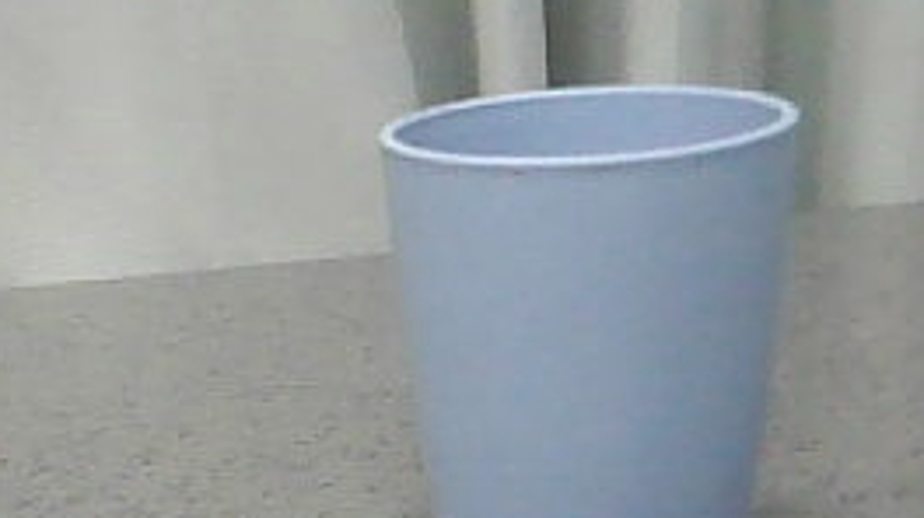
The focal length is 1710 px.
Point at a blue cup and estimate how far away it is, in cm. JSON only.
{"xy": [589, 236], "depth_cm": 29.8}
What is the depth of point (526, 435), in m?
0.319
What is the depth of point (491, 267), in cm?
30.7
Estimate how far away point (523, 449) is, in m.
0.322
